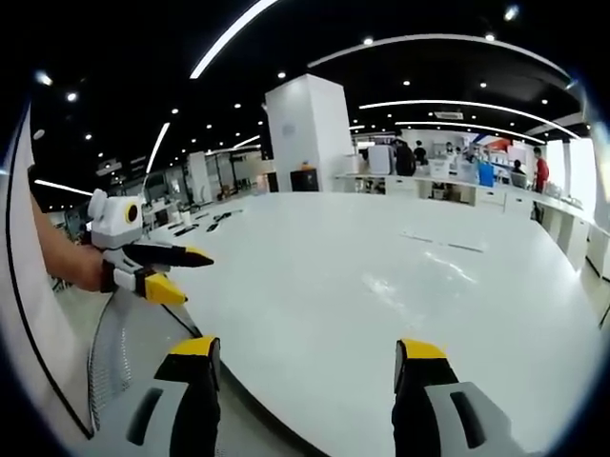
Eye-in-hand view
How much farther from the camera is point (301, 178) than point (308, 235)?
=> 225 cm farther.
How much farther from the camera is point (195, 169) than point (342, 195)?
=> 428 cm farther.
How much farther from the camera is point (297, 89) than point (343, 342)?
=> 225 cm farther.
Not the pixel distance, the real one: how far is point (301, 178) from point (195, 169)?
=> 466 cm or so.
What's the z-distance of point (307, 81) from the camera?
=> It's about 235 cm away.
